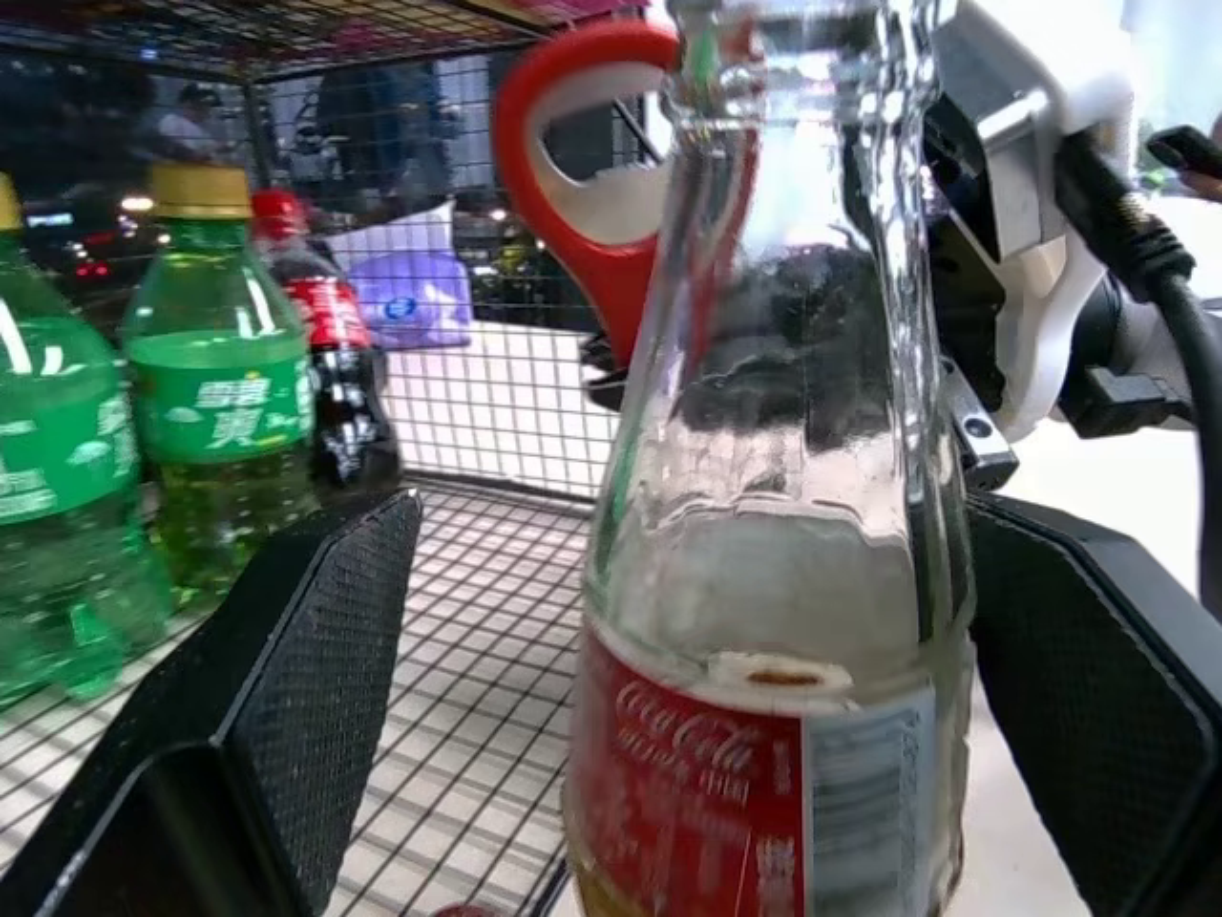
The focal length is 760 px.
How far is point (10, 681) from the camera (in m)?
0.23
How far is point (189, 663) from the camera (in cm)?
6.1
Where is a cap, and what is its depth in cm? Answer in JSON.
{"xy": [197, 191], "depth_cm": 24.8}
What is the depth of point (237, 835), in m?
0.06
